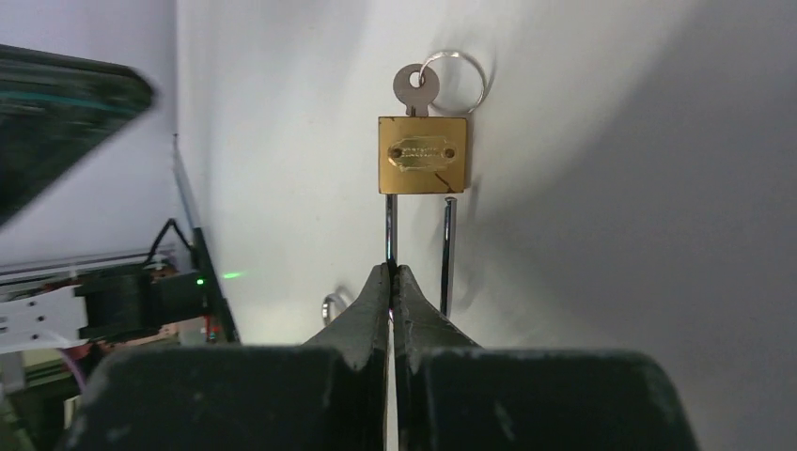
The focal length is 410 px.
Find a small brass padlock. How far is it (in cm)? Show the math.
Pixel: (422, 140)
Edge pixels: (422, 79), (422, 193)
Span in pixels = 193 − 79 = 114 px
Physical span ≈ 3.8 cm
Depth = focal length × physical span / span in pixels = 410 × 3.8 / 114 = 13.7 cm
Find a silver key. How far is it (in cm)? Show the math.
Pixel: (416, 98)
Edge pixels: (394, 90), (438, 90)
Span in pixels = 438 − 394 = 44 px
Physical span ≈ 1.5 cm
Depth = focal length × physical span / span in pixels = 410 × 1.5 / 44 = 14.0 cm
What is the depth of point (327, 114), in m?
0.22
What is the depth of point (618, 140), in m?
0.10
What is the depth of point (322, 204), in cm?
24.3
